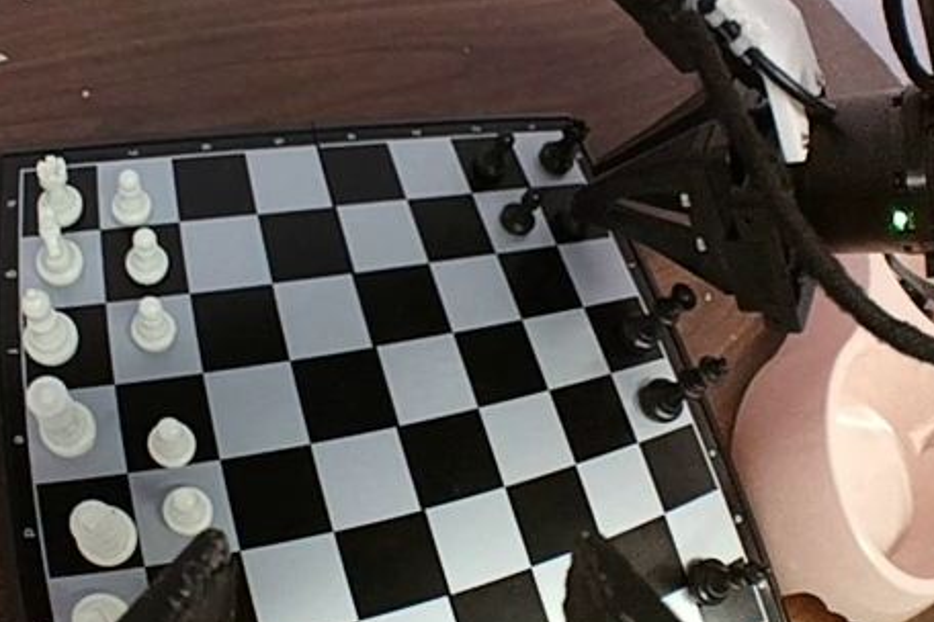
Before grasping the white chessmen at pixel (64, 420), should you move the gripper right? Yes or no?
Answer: No
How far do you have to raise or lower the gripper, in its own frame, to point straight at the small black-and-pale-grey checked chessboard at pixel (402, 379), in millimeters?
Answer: It's 72 millimeters down in the gripper's frame.
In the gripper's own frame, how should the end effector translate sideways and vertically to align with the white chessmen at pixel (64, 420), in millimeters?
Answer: It's 106 millimeters left and 53 millimeters down in the gripper's frame.
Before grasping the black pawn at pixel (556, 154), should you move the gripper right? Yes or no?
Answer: Yes
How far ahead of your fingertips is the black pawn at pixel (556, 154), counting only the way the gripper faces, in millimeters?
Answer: Still 245 millimeters.
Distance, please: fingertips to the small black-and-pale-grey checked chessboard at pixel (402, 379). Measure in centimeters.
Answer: 15.5 centimeters.
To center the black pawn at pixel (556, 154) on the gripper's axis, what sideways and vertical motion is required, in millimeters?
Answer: The alignment correction needed for the black pawn at pixel (556, 154) in the tool frame is 73 millimeters right and 23 millimeters down.
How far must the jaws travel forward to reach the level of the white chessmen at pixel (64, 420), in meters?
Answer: 0.084 meters from the fingertips.
